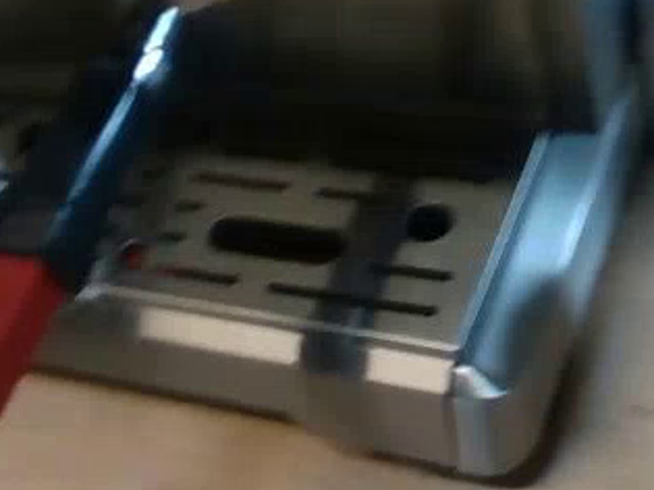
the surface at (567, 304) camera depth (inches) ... 17.5
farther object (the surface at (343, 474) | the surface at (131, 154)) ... surface at (343, 474)
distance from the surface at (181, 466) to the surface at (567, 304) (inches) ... 6.4
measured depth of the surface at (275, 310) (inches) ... 17.9
